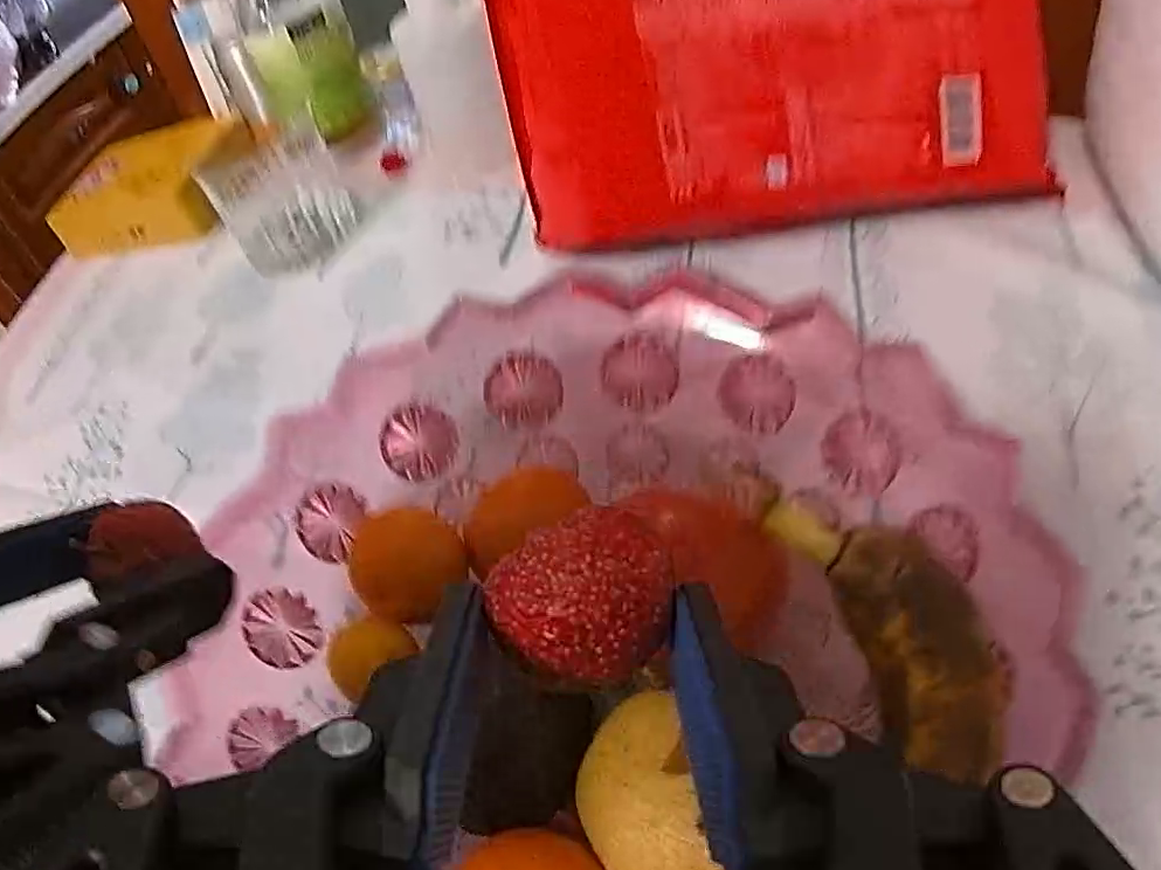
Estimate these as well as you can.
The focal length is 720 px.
width across the strawberry: 0.030m
range the pink scalloped bowl near [681, 378] to the strawberry near [576, 600]: 0.159m
